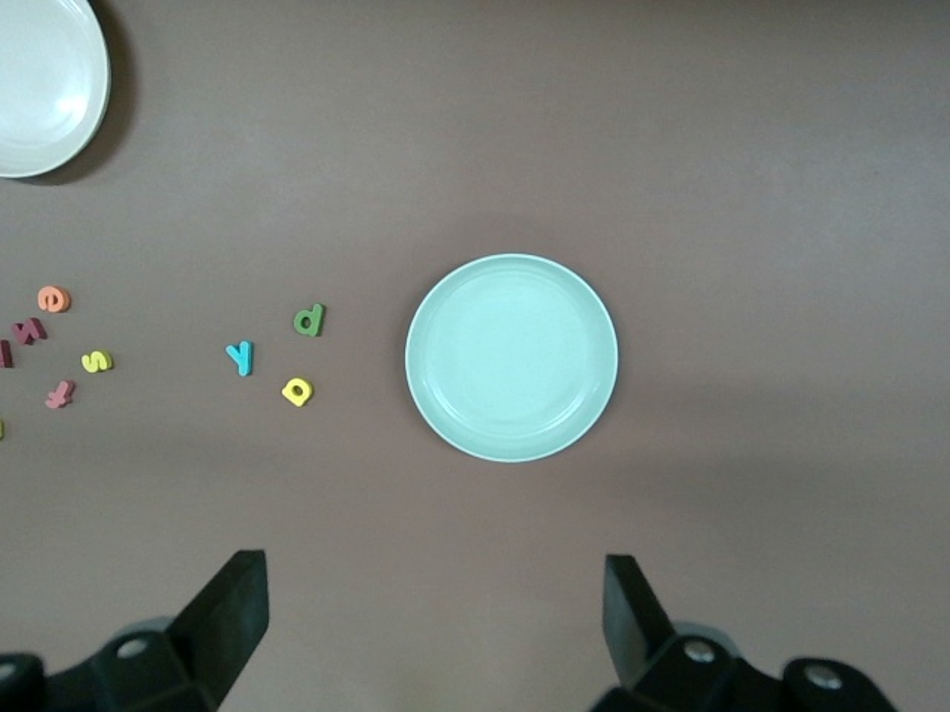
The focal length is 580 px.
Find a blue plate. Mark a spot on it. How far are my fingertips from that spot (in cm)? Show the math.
Where the fingertips would meet: pixel (440, 567), depth: about 16.4 cm
Blue plate: pixel (512, 337), depth: about 55.6 cm
Forward = object depth - fingertip depth = 55.6 - 16.4 = 39.2 cm
Right of the fingertips: about 4.4 cm
Down from the fingertips: about -8.0 cm
Distance = sqrt(forward^2 + right^2 + down^2) = sqrt(39.2^2 + 4.4^2 + (-8.0)^2) = 40.2 cm
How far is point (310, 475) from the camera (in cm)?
59.2
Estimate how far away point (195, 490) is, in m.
0.599
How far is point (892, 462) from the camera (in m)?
0.569
